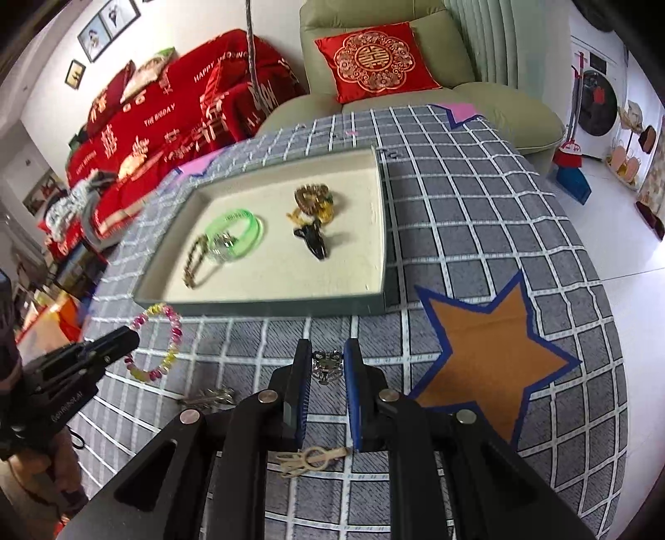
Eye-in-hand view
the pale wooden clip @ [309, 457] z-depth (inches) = 5.9
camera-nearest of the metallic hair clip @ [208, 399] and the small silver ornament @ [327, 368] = small silver ornament
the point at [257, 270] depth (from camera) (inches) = 10.1
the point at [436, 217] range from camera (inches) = 9.3
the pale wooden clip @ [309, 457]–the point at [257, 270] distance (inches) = 7.2
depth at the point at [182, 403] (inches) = 7.8
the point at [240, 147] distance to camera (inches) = 19.2
